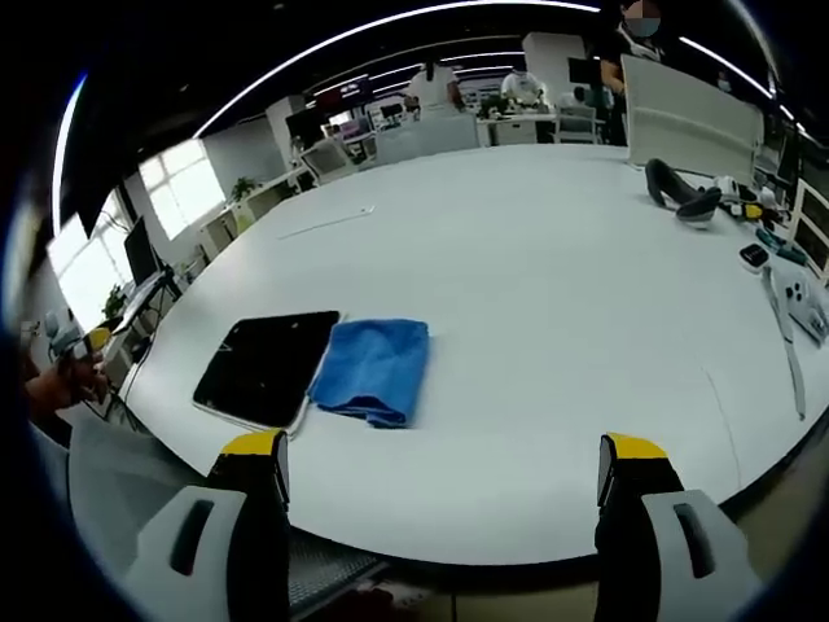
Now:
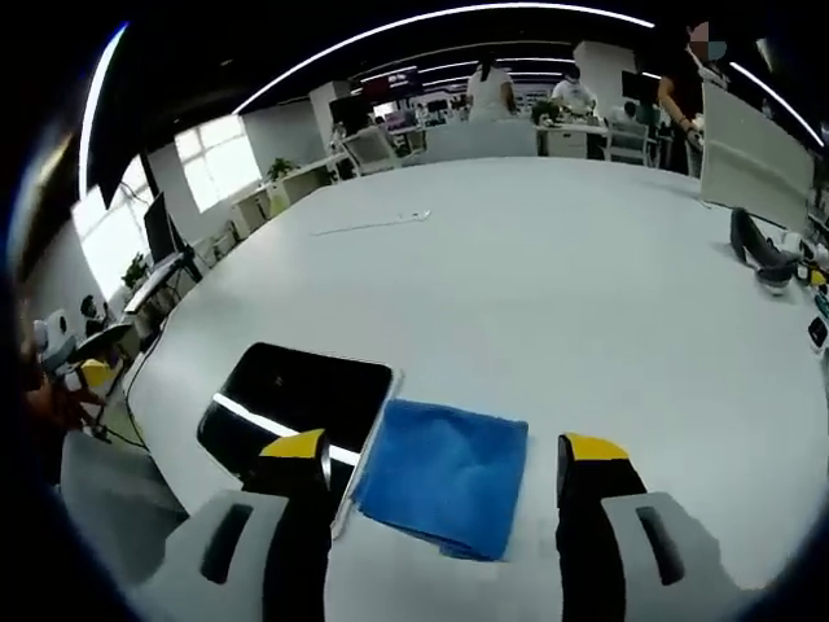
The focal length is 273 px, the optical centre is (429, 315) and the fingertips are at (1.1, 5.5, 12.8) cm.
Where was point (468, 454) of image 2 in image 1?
[388, 349]
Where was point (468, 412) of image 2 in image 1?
[385, 320]
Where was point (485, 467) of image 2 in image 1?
[399, 355]
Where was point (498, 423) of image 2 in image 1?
[405, 322]
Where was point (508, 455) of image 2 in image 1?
[413, 344]
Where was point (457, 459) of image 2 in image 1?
[379, 352]
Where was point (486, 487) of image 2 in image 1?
[399, 369]
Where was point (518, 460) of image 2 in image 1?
[421, 348]
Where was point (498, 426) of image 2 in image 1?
[406, 325]
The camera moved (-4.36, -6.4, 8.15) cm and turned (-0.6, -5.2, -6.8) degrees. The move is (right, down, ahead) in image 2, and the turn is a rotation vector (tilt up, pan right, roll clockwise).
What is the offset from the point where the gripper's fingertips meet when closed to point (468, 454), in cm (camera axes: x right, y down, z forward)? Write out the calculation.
In image 1: (388, 349)
Lens distortion: too large to triangulate
Estimated depth ≈ 15.3 cm
Right of the camera ≈ 2.5 cm
Down from the camera ≈ 8.7 cm
From the fingertips = (right, down, depth) − fingertips = (2.5, 8.7, 15.3) − (1.1, 5.5, 12.8) = (1.4, 3.2, 2.5) cm
Would the fingertips close on that exact spot? no
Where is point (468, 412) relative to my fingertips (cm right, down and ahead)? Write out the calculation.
In image 1: (385, 320)
Lens distortion: small
Without the rotation = (385, 320) rotated by (0.6, 5.2, 6.8) degrees = (410, 313)
Disparity in y = 313 − 412 = -99 px
Pixels from centre = 313 − 315 = -2 px
Depth = (focal length × move down − pixels from centre × move ahead) ÷ disparity = (273 × (-6.4) − (-2) × 8.15) ÷ (-99) = (-1747.2 − (-16.3)) ÷ (-99) = -1730.9 ÷ (-99) = 17.5 cm
Right of the camera ≈ 2.6 cm
Down from the camera ≈ 6.6 cm
From the fingertips = (right, down, depth) − fingertips = (2.6, 6.6, 17.5) − (1.1, 5.5, 12.8) = (1.5, 1.1, 4.7) cm
Would the fingertips close on that exact spot? no
